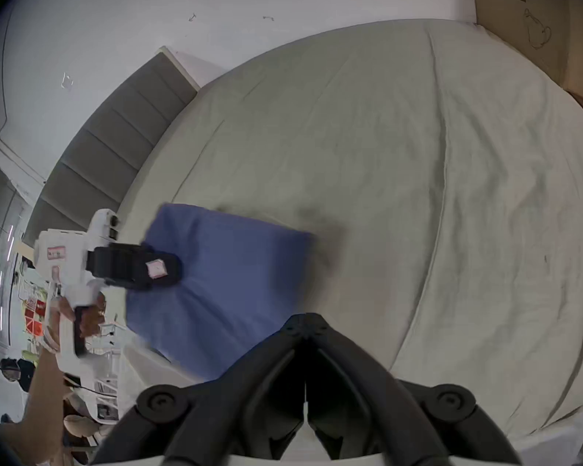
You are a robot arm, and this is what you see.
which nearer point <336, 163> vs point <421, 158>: point <421, 158>
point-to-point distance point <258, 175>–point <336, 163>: 122mm
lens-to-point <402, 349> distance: 139mm
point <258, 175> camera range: 307mm
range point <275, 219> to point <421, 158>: 190mm
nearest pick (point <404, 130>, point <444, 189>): point <444, 189>
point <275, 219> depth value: 255mm
